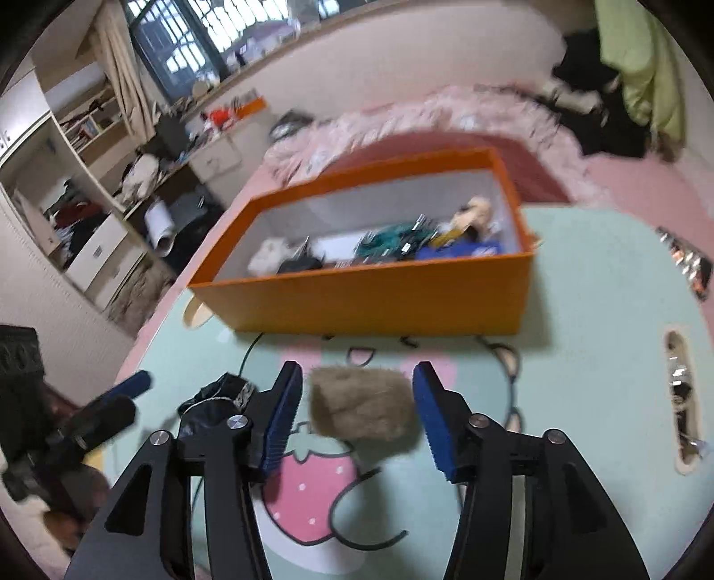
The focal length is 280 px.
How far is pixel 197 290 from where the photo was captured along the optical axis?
0.682ft

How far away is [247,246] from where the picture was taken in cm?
27.4

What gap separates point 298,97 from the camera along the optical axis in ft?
3.905

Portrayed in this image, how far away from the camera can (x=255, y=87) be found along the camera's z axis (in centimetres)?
116.4

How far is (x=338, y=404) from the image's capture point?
0.127 meters

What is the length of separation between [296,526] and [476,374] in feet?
0.503

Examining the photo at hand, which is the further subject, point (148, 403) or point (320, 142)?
point (320, 142)

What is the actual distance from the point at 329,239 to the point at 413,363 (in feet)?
0.538

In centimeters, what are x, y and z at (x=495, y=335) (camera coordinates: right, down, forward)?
(9.3, 2.4, 16.3)

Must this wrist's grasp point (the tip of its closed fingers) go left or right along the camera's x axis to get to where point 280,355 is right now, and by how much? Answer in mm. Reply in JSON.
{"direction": "left", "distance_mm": 65}

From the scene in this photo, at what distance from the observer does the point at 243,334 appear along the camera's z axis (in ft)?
0.871

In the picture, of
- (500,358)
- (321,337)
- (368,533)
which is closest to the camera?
(368,533)

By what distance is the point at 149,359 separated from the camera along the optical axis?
1.077 ft

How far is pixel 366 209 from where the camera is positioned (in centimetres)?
25.0

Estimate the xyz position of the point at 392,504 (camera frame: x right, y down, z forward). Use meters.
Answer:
(0.021, 0.117, 0.122)

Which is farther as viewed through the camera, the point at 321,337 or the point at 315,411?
the point at 321,337

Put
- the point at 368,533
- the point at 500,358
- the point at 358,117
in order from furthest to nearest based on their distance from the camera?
the point at 358,117 → the point at 500,358 → the point at 368,533

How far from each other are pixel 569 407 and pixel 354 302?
14.9 centimetres

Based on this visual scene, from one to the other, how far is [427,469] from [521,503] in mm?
60

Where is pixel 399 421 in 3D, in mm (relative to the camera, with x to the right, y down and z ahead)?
(23, 62, 128)

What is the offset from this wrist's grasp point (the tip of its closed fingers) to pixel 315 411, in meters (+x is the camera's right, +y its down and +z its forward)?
(-0.021, 0.021, 0.001)

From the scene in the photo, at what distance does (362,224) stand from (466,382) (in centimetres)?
17.4

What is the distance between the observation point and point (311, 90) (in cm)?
114.2

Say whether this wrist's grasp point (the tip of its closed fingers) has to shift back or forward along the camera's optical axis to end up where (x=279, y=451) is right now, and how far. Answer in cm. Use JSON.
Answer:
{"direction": "back", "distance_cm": 5.3}

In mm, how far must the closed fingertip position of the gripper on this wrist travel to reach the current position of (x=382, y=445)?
59

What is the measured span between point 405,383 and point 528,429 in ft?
0.261

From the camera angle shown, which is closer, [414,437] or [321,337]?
[414,437]
